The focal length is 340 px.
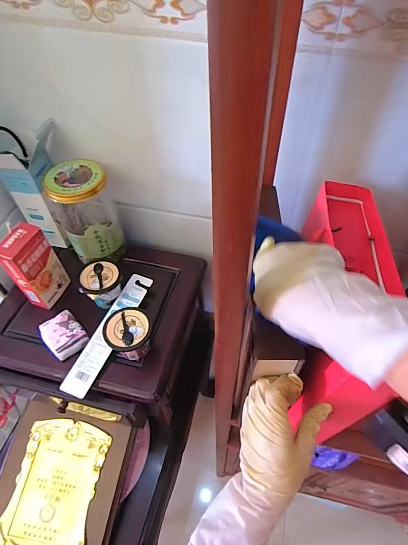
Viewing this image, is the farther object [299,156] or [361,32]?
[299,156]

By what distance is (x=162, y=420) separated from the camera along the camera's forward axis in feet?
2.401

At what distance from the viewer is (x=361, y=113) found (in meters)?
0.439

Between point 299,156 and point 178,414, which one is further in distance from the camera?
point 178,414

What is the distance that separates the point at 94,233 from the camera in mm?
609

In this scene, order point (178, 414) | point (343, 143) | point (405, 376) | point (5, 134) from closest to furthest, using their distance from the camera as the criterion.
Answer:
point (405, 376), point (343, 143), point (5, 134), point (178, 414)

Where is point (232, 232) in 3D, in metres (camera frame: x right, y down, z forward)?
(0.017, -0.024, 0.199)

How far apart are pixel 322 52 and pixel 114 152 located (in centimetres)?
40.1

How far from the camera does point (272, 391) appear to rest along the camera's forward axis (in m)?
0.332

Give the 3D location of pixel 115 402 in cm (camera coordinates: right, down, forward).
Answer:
(-14.3, 21.2, 55.5)

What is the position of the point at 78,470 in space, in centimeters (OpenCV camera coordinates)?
(-23.3, 37.1, 63.9)

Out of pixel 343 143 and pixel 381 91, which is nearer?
pixel 381 91

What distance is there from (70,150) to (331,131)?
442 millimetres

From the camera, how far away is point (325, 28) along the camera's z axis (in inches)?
14.96

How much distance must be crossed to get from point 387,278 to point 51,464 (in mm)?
667

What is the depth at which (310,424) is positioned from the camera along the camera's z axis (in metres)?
0.341

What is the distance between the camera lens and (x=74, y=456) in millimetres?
649

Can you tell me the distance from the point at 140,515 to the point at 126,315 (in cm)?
40.8

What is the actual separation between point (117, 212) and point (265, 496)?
0.553 m

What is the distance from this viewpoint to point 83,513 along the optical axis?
0.604 metres

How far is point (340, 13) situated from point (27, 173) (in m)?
0.510

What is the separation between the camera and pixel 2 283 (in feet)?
2.230

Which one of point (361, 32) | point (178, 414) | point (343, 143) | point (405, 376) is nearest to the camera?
point (405, 376)
